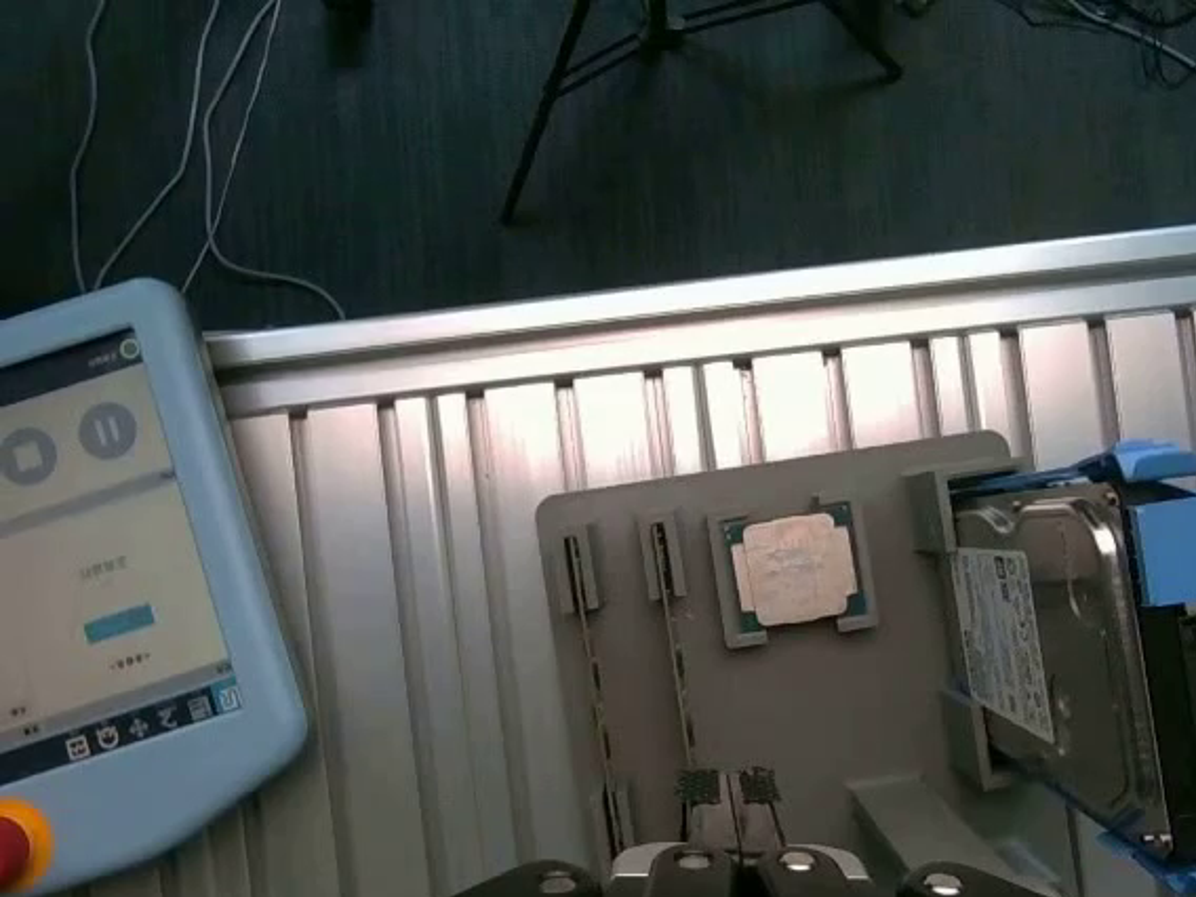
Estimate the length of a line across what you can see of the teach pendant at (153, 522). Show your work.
Actual size ~ 23.3 cm
Edge pixels: (153, 281), (153, 855)
Size in the image = 855 - 281 = 574 px
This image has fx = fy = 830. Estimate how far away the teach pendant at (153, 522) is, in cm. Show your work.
Distance = focal length * actual size / size in the image = 830 * 23.3 / 574 = 33.7 cm
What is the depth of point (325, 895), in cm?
36.1
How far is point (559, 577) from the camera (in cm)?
33.7
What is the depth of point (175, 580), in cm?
33.4
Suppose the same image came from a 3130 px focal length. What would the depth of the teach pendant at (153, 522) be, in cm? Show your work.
Distance = focal length * actual size / size in the image = 3130 * 23.3 / 574 = 127.1 cm
